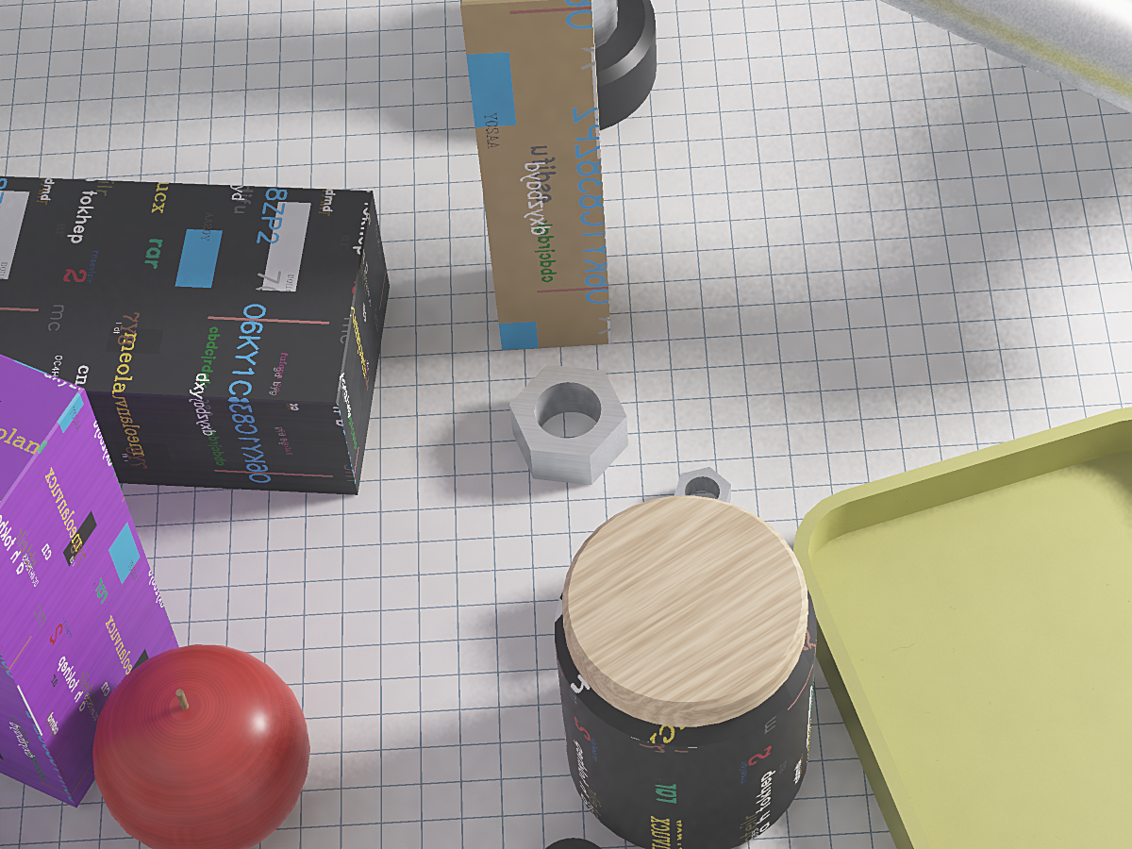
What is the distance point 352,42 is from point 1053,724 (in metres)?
0.419

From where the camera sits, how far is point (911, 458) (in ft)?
3.182

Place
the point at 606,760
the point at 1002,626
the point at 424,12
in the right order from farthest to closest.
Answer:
the point at 424,12
the point at 1002,626
the point at 606,760

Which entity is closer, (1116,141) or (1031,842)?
(1031,842)

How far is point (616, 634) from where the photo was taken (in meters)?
0.810

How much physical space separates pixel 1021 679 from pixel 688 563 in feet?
0.522

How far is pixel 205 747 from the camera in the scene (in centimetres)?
84.6

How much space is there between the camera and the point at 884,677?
0.917m

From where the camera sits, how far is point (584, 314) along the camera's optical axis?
3.238ft

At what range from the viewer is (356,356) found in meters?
0.954

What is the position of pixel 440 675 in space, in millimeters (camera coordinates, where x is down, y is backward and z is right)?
(90, -929, -45)

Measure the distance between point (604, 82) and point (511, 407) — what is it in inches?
5.98

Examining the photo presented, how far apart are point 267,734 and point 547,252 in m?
0.213

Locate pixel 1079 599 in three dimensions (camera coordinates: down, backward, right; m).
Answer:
(0.063, -0.930, 0.185)

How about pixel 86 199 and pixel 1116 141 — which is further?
pixel 1116 141

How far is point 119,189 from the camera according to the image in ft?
3.210

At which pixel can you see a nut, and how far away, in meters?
[562, 398], 0.980 meters

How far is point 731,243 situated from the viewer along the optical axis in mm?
1028
